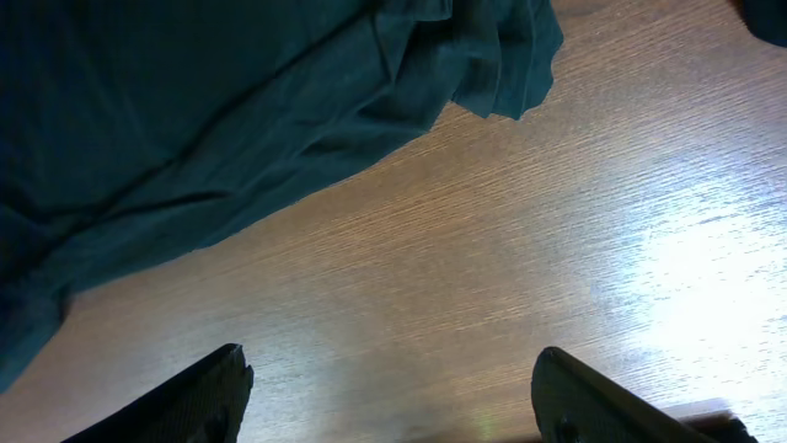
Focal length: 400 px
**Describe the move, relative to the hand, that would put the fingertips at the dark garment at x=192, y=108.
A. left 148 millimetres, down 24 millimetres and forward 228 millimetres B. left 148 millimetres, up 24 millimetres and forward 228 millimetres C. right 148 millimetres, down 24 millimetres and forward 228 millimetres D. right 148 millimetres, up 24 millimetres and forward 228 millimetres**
B. left 148 millimetres, up 24 millimetres and forward 228 millimetres

